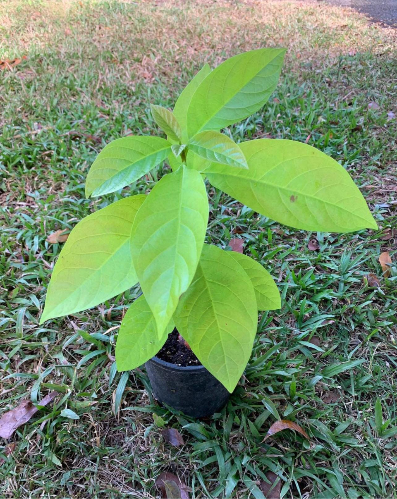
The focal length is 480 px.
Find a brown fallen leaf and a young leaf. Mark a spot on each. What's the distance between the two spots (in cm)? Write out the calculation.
Brown fallen leaf: pixel (284, 426), depth ≈ 82.0 cm
Young leaf: pixel (295, 187), depth ≈ 54.8 cm
Offset in the image plane ≈ 37.4 cm
Depth offset = 82.0 − 54.8 = 27.2 cm
Distance = √(offset in the image plane² + depth offset²) = √(37.4² + 27.2²) = 46.2 cm
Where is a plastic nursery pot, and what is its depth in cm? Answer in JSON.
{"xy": [187, 387], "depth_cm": 77.9}
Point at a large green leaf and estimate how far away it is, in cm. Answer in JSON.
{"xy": [170, 241], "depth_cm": 51.2}
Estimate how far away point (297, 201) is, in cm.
54.8
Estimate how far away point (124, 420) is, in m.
0.863
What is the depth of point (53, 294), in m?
0.584
